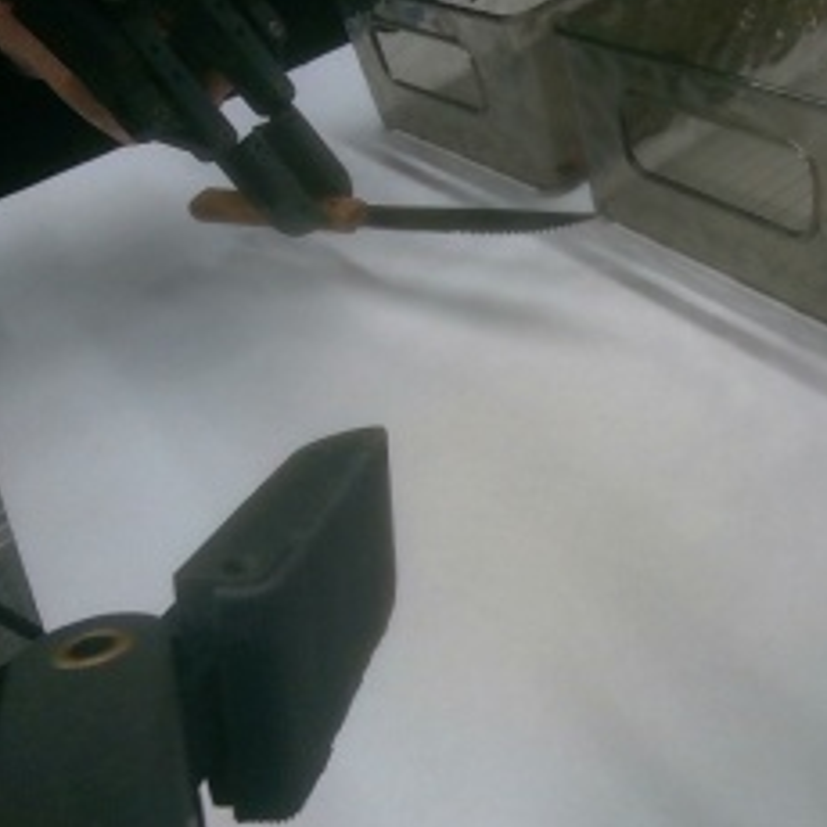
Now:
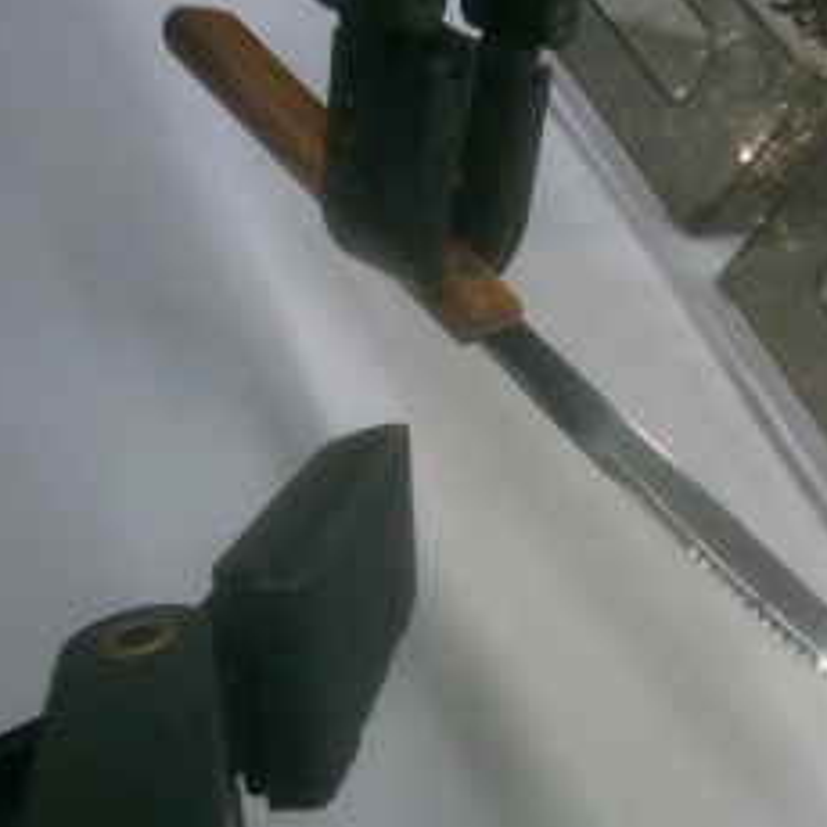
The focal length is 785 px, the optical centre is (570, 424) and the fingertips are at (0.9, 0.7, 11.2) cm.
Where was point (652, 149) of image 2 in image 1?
[503, 152]
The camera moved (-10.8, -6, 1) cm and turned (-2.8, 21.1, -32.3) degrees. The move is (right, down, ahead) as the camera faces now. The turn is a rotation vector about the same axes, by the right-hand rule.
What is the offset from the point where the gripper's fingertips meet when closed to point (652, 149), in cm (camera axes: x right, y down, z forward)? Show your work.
Same point in image 1: (503, 152)
Lens distortion: small
Corrected for the turn = (503, 152) rotated by (2.8, -21.1, 32.3) degrees = (391, 14)
Parallax in x = 391 - 652 = -261 px
Pixels from centre = 391 - 570 = -179 px
Depth = (focal length × move right - pixels from centre × move ahead) / parallax = (785 × (-10.8) - (-179) × 1) / (-261) = (-8478 - (-179)) / (-261) = -8299 / (-261) = 31.8 cm
Right of the camera = (x - centre x) × depth / focal length = (652 - 570) × 31.8 / 785 = 3.3 cm
Down from the camera = (y - centre y) × depth / focal length = (149 - 424) × 31.8 / 785 = -11.1 cm
Offset = (right, down, depth) - fingertips = (3.3, -11.1, 31.8) - (0.9, 0.7, 11.2) = (2.4, -11.8, 20.6) cm
Would closing now pinch that exact spot? no
